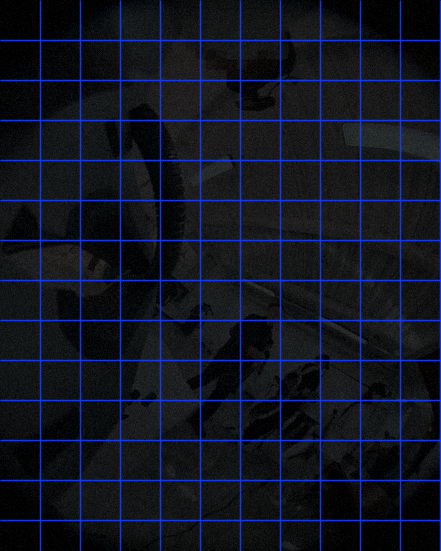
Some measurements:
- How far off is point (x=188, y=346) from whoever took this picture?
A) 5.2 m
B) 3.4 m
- B) 3.4 m
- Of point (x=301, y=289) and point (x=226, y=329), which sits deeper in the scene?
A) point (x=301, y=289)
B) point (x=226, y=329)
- B) point (x=226, y=329)
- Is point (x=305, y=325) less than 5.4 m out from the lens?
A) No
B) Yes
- B) Yes
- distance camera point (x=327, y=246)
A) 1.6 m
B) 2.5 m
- A) 1.6 m
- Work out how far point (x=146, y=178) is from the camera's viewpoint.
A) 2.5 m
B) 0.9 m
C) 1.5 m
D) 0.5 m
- A) 2.5 m
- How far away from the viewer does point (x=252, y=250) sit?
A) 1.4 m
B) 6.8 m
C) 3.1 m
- C) 3.1 m
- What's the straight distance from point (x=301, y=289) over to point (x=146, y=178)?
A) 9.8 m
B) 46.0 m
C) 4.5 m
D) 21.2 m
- C) 4.5 m
